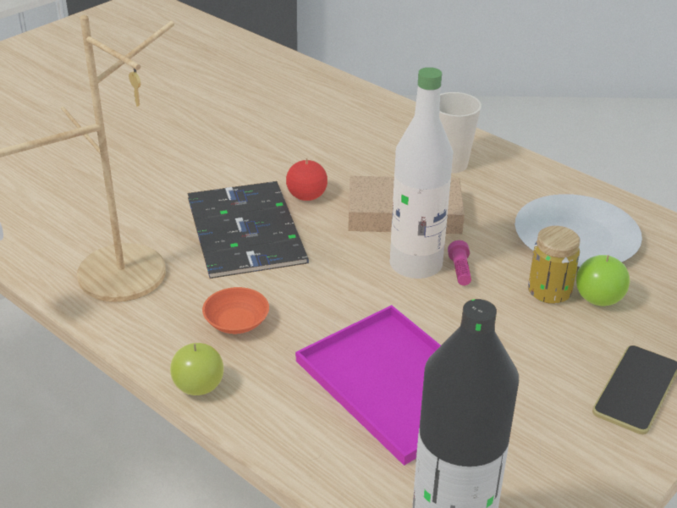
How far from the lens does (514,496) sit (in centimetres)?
112.1

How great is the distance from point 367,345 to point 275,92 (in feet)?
2.315

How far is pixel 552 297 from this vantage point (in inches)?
54.08

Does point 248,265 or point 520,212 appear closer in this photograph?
point 248,265

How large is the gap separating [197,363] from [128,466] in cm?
124.9

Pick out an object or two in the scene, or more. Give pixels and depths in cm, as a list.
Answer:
- book (245, 229): 150.0 cm
- jar (554, 264): 134.0 cm

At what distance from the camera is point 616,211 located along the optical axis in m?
1.542

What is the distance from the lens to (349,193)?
1.598 metres

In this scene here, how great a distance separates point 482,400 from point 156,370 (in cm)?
51.4

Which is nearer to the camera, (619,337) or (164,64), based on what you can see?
(619,337)

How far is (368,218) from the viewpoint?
150.2 cm

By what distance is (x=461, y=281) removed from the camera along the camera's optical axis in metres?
1.402

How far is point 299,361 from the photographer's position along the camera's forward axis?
1.281 meters

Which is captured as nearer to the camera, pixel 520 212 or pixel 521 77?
pixel 520 212

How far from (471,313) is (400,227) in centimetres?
50.9

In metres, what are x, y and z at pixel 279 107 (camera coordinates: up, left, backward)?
(0.261, 0.105, -1.815)

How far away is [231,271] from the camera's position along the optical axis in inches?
56.16

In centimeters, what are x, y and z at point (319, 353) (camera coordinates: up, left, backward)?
(-12.7, 2.4, -129.8)
